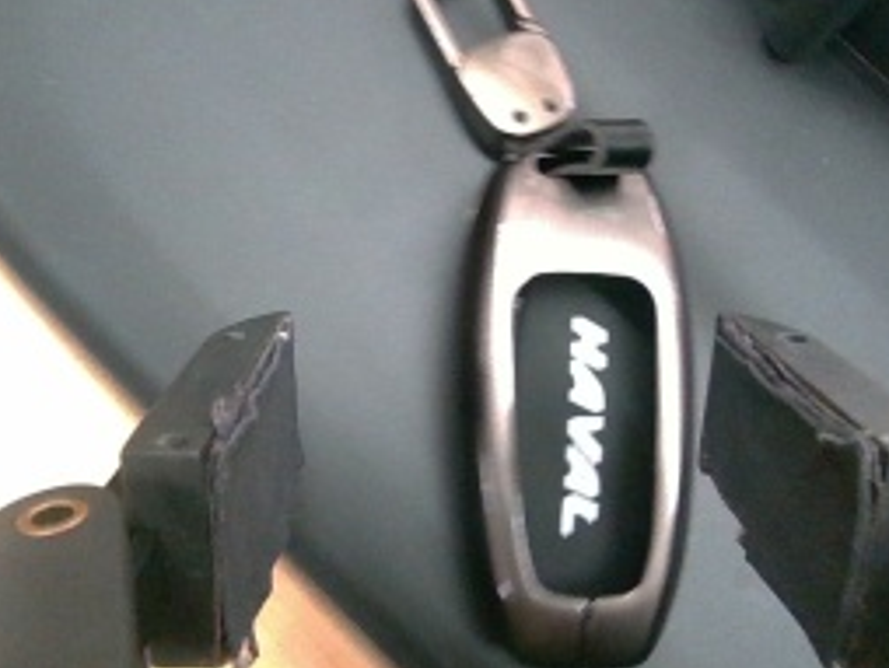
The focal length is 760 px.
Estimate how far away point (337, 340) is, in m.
0.144
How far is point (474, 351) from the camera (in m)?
0.131
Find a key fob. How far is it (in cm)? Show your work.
Location: (579, 330)
Endpoints: (577, 151), (589, 665)
Apparent size = sqrt((589 - 577)^2 + (665 - 151)^2) = 514 px
Actual size ≈ 8.7 cm
Depth = focal length * actual size / apparent size = 760 * 8.7 / 514 = 12.9 cm
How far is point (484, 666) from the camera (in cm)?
13.5
